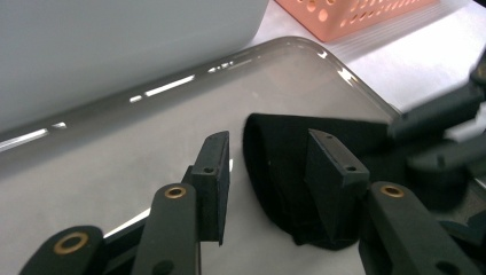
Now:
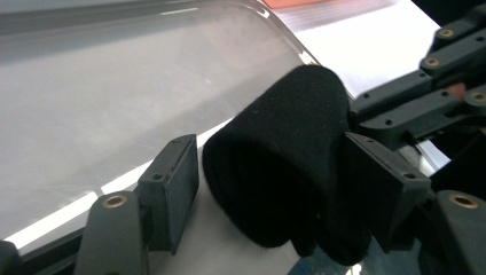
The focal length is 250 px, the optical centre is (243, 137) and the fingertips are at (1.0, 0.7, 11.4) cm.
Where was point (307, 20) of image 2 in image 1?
[358, 46]
